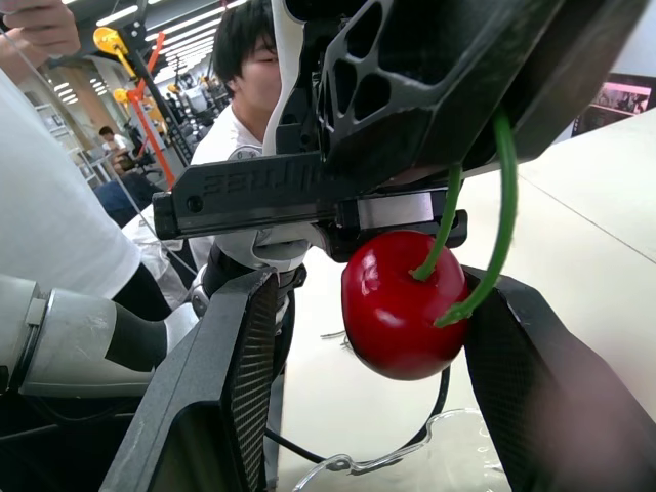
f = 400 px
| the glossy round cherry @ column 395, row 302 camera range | 7.8 centimeters. |
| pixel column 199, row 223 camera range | 10.2 centimeters. |
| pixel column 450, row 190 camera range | 6.9 centimeters. |
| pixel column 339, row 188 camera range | 9.9 centimeters. |
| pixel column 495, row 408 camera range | 7.2 centimeters. |
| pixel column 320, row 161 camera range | 10.0 centimeters. |
